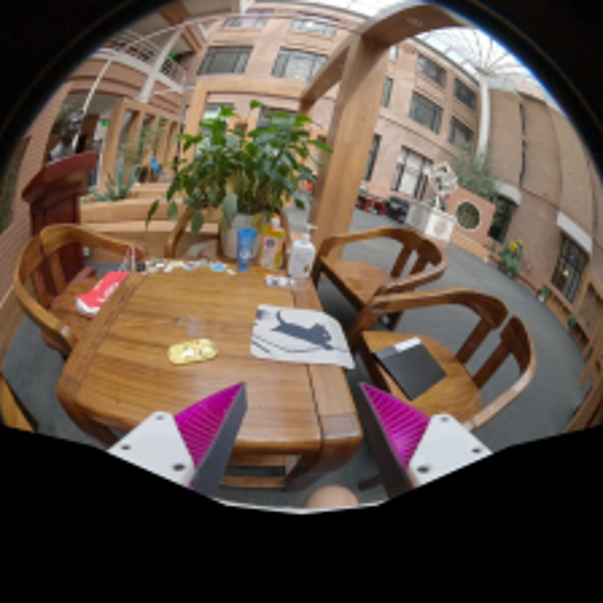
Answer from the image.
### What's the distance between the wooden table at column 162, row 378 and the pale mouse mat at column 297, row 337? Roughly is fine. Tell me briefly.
About 0.34 metres, straight-line.

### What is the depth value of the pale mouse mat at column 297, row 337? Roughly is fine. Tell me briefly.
Roughly 0.59 metres from the viewpoint.

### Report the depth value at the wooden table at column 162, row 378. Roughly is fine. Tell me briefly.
It's 0.40 metres away.

